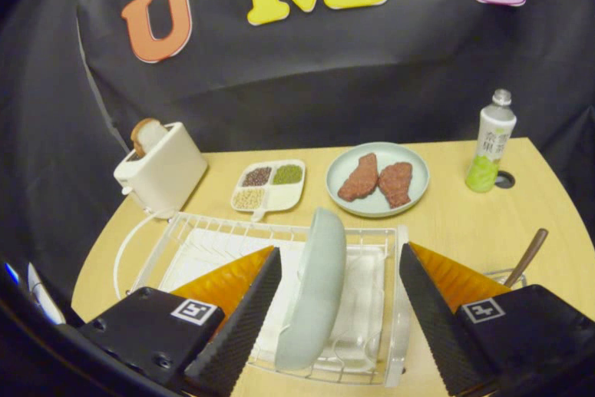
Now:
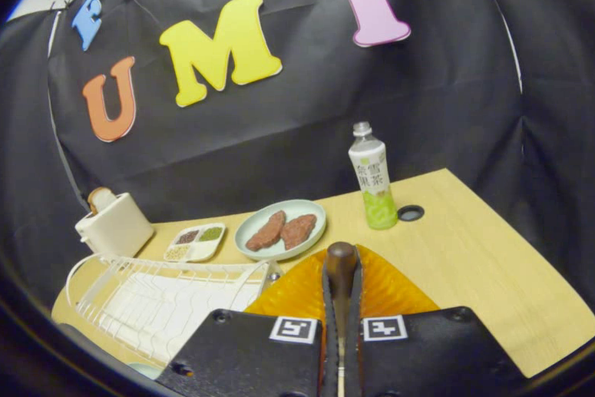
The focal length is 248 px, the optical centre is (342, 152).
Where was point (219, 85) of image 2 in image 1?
[306, 6]
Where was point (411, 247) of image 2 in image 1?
[506, 216]
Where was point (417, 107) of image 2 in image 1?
[511, 70]
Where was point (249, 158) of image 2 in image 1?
[333, 90]
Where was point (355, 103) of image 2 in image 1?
[458, 51]
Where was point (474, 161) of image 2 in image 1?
[541, 131]
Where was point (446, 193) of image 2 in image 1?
[530, 165]
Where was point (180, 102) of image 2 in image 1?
[253, 19]
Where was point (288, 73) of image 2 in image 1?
[392, 7]
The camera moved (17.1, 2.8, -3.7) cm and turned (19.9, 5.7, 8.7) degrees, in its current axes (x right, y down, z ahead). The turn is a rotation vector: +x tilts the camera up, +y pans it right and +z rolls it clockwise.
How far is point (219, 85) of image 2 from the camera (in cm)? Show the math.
Same point in image 1: (306, 6)
Lens distortion: too large to triangulate
Estimated depth ≈ 62.1 cm
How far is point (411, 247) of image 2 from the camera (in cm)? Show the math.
Same point in image 1: (506, 216)
Lens distortion: too large to triangulate
Estimated depth ≈ 36.6 cm
